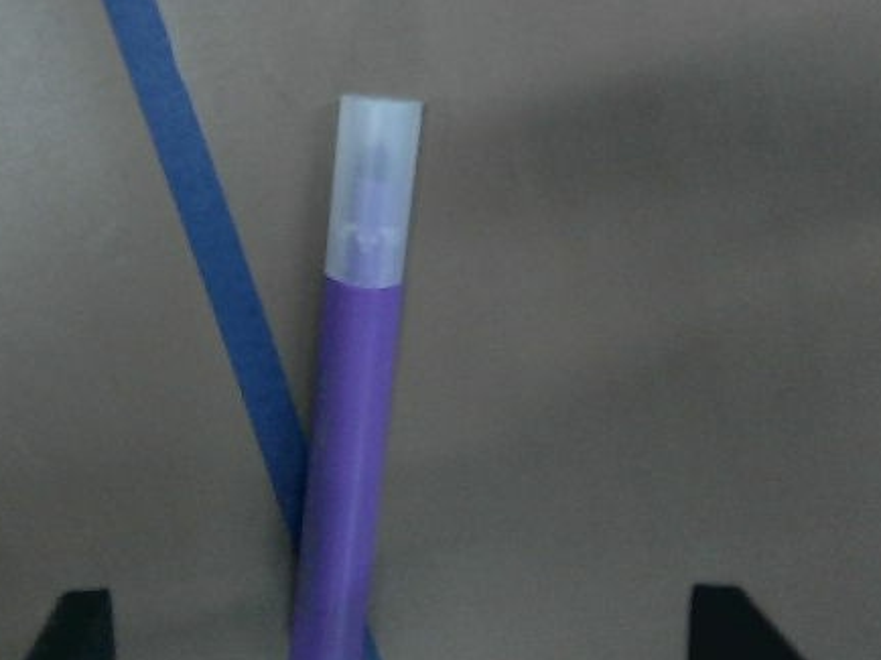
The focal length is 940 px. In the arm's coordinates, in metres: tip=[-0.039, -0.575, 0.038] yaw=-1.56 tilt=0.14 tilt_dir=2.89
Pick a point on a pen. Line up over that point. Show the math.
Pen: pixel (378, 128)
Going straight down, the gripper lands at: (396, 480)
Offset right in the picture ≈ -0.003 m
Offset up in the picture ≈ 0.076 m
Picture right, in the arm's axes = (cos(yaw), sin(yaw)) = (cos(-1.56), sin(-1.56)) = (0.011, -1.000)
Picture up, in the arm's axes = (-sin(yaw), cos(yaw)) = (1.000, 0.011)
Move = offset right × picture right + offset up × picture up = -0.003 × (0.011, -1.000) + 0.076 × (1.000, 0.011) = (0.076, 0.004) m
Goal = tip + move = (-0.039, -0.575) + (0.076, 0.004) = (0.037, -0.571) m
Length of the move = √(0.076² + 0.004²) = 0.076 m
Lined up to begin with (within 0.02 m)? 0.076 ≥ 0.02, so no
